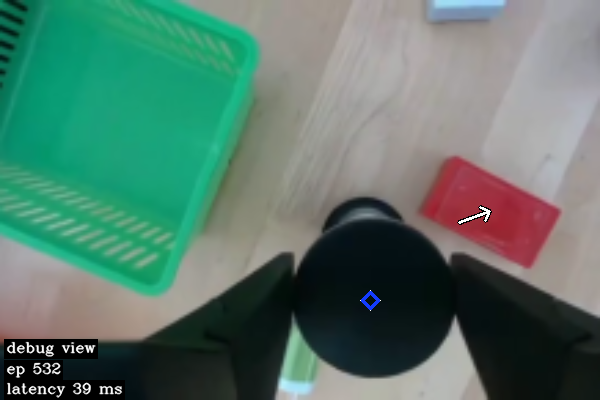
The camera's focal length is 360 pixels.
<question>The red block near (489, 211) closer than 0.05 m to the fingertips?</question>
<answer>Nope.</answer>
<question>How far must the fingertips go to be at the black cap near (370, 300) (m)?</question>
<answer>0.016</answer>
